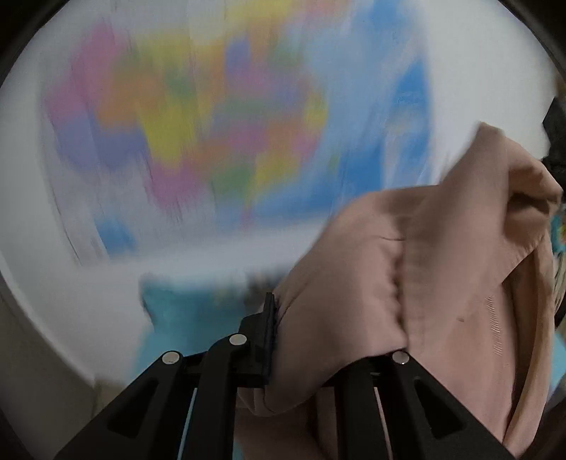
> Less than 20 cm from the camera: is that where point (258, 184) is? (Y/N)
N.
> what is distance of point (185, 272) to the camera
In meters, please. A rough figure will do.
0.46
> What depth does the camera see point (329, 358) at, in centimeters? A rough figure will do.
7
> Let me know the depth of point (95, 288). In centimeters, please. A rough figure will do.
46
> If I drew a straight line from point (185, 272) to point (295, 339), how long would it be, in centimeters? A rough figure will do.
44
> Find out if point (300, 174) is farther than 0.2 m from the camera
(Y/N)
Y.
